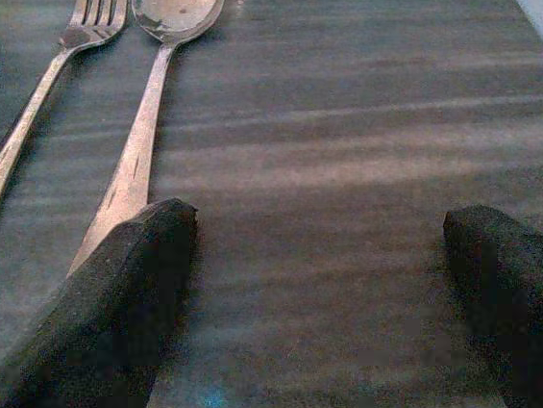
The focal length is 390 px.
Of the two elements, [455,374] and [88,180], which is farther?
[88,180]

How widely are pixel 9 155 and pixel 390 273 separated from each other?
0.111 m

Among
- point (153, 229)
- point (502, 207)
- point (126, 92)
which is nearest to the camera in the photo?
point (153, 229)

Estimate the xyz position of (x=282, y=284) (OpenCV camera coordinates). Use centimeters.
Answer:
(0.3, 1.9, 9.4)

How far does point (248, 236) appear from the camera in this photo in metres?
0.102

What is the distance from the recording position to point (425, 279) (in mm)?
94

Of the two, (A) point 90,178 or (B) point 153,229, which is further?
(A) point 90,178

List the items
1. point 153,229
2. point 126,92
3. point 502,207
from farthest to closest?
point 126,92 > point 502,207 > point 153,229

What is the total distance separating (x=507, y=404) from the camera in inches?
2.86

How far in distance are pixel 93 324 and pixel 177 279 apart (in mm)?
30

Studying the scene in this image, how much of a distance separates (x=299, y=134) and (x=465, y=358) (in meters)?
0.074

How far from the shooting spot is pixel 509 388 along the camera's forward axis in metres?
0.071

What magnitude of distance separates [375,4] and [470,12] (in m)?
0.041

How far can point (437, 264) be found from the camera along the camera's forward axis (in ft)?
0.315

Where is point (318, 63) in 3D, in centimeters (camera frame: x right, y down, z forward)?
(1.7, -5.2, 14.1)

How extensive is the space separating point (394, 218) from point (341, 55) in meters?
0.073

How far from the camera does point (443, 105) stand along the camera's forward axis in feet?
0.418

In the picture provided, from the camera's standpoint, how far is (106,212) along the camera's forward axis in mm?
105

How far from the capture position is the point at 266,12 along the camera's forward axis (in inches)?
6.35

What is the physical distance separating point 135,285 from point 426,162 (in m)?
0.087

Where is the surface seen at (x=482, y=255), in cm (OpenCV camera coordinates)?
(4.5, 1.1, 8.1)

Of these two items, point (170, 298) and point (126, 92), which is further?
point (126, 92)

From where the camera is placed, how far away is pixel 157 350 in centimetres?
7.6
